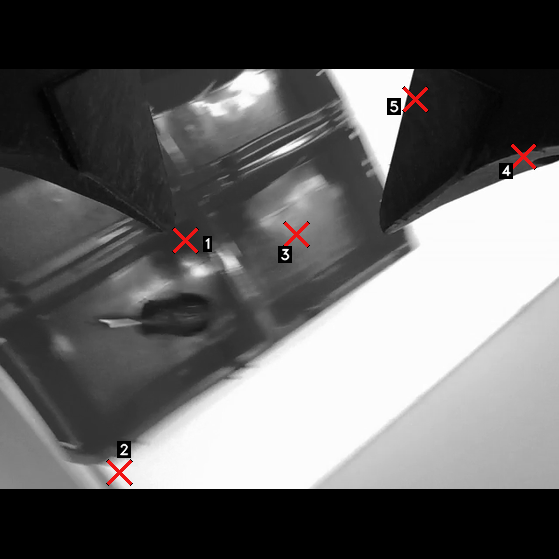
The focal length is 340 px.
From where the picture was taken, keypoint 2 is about 306 millimetres away.
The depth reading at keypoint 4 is 72 millimetres.
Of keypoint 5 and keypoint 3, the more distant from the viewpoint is keypoint 3.
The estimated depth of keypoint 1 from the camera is 308 millimetres.
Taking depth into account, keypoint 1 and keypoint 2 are 217 millimetres apart.
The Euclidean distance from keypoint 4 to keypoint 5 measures 53 millimetres.
